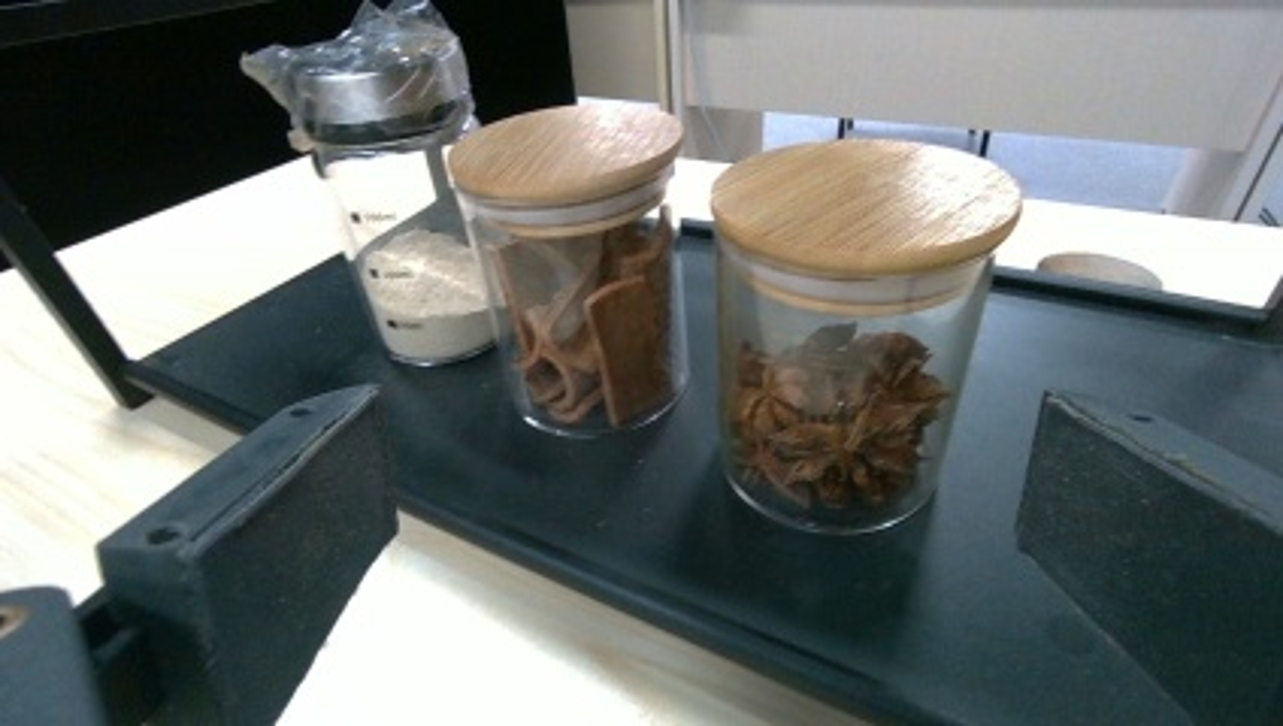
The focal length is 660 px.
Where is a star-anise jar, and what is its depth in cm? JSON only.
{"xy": [860, 222], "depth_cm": 13.5}
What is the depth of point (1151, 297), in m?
0.24
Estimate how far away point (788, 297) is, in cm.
14.1
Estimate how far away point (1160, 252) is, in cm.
31.1
